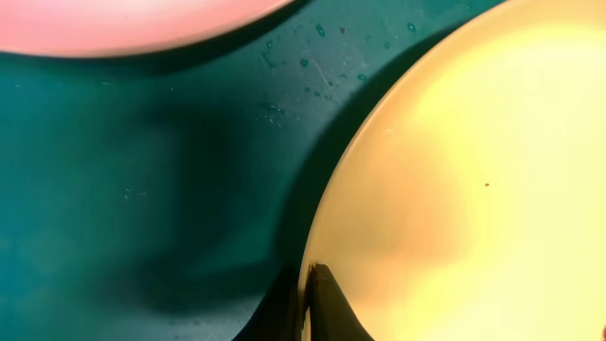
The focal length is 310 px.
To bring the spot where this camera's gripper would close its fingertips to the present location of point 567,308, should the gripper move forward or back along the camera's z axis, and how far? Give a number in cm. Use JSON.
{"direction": "forward", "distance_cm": 2.2}

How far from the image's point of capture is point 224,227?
94mm

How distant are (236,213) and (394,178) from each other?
1.97 inches

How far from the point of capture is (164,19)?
0.08m

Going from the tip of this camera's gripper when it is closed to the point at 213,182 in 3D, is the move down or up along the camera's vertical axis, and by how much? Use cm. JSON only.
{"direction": "up", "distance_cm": 3.0}

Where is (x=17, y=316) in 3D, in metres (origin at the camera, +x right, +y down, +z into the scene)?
(-0.083, 0.042, 0.088)

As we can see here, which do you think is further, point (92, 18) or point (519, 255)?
point (519, 255)

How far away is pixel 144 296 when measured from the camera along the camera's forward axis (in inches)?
3.67

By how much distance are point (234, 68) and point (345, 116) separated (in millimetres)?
36

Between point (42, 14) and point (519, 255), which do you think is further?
point (519, 255)

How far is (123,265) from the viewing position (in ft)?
0.30

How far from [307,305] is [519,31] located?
106mm

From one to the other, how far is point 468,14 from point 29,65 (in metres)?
0.12

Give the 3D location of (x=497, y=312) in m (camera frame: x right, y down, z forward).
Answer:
(0.071, 0.051, 0.111)

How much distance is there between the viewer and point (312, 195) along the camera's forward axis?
97 mm

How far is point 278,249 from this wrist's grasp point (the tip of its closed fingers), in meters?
0.01

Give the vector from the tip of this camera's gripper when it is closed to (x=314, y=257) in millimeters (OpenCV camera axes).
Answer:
(4, -7, 1)

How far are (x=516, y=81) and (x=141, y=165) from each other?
11.8cm

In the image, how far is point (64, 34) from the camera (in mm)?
76

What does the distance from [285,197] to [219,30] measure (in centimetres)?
5.1

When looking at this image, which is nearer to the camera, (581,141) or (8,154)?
(8,154)

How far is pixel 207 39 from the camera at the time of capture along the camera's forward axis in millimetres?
85

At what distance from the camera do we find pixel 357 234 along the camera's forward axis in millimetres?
96

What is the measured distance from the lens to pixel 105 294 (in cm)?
9.1

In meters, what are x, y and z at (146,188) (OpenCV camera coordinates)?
(-0.046, 0.005, 0.088)
